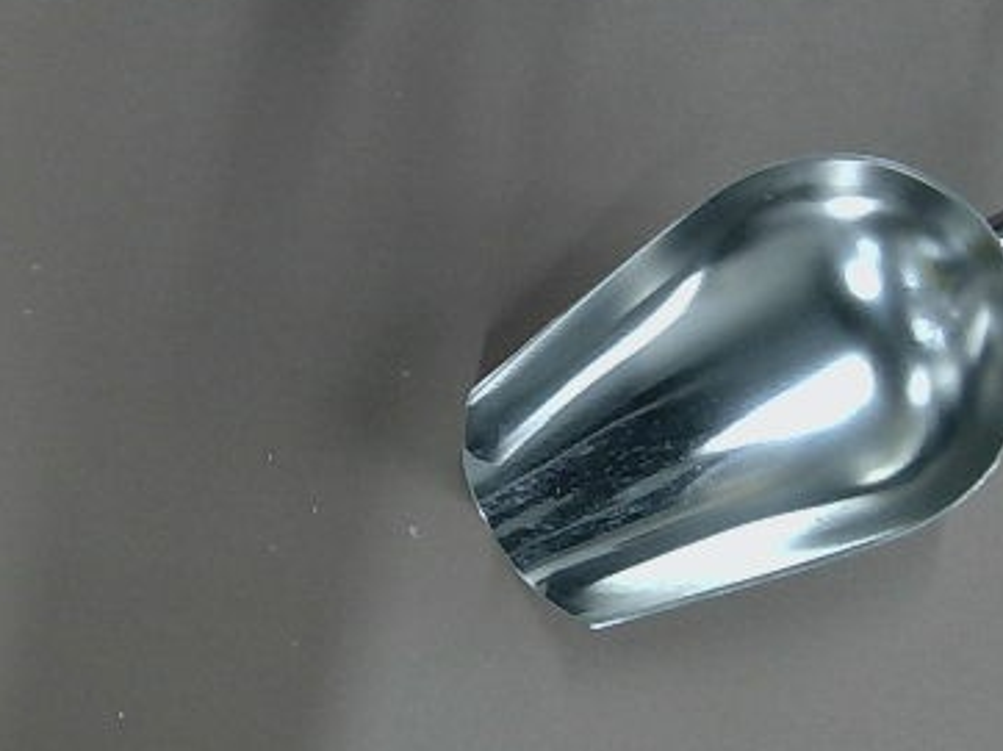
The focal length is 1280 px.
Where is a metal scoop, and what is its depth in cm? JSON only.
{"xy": [796, 378], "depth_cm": 33.7}
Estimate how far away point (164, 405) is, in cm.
35.3
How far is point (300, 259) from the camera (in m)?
0.356
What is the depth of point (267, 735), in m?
0.350
